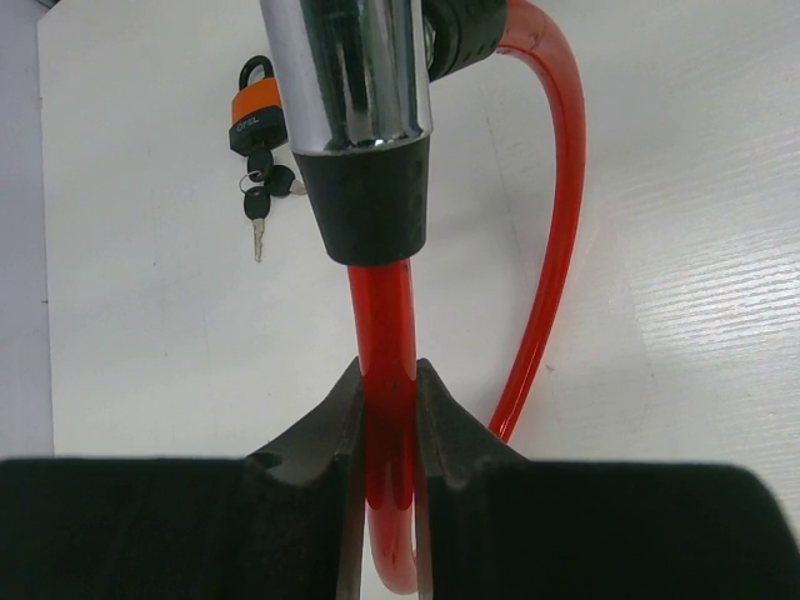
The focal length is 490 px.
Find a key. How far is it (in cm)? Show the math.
Position in the image: (256, 199)
Endpoints: (257, 186), (257, 261)
Size in the image = 261 - 186 = 75 px
True size ≈ 5.4 cm
Depth = focal length × true size / size in the image = 490 × 5.4 / 75 = 35.3 cm
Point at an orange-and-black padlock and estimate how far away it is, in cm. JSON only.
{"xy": [256, 109], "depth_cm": 33.3}
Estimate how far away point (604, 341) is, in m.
0.24
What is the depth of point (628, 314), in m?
0.23
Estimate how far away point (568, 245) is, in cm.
22.8
